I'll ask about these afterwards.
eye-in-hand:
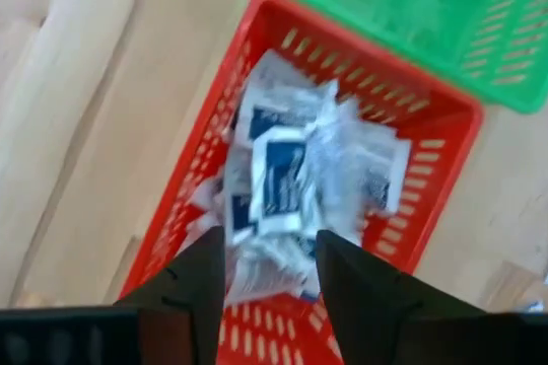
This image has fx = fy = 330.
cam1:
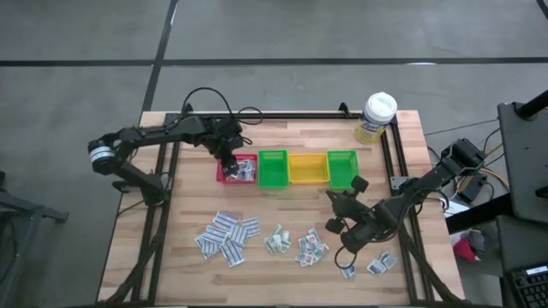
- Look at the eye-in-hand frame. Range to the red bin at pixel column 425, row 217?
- 5.9 inches
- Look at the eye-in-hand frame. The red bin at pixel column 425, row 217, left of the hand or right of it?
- right
